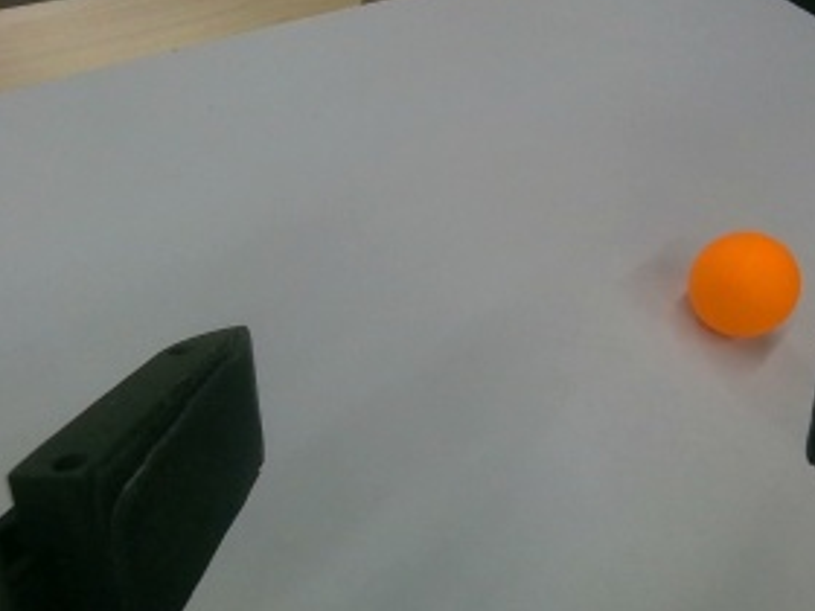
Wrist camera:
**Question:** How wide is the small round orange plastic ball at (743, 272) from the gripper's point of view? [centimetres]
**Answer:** I'd estimate 3.8 cm.

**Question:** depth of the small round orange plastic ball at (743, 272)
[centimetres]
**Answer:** About 22.6 cm from the camera.

